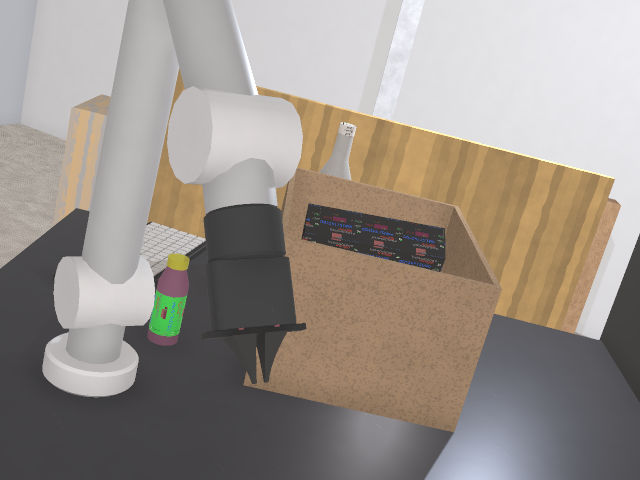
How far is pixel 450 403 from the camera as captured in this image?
118.9 cm

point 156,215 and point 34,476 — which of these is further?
point 156,215

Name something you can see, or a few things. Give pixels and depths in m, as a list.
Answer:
- bottle (169, 301): 1.214 m

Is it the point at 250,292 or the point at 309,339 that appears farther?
the point at 309,339

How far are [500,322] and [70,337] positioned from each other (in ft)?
2.900

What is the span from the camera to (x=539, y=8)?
3.566 m

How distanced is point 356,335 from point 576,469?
357 millimetres

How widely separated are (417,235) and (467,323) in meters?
0.163

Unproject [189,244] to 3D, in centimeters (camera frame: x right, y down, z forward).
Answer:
(-24.1, 0.8, 160.2)

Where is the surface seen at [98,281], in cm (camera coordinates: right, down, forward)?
(-26.3, 4.9, 102.7)

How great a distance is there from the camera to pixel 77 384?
1.049 meters

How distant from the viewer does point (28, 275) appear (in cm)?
134.6

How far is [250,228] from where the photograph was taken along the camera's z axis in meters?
0.766

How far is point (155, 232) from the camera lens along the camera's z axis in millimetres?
1617

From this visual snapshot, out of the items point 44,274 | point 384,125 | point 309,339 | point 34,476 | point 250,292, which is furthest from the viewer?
point 384,125

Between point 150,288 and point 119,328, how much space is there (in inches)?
2.52

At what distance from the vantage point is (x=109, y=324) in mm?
1057

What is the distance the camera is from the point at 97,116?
2603mm
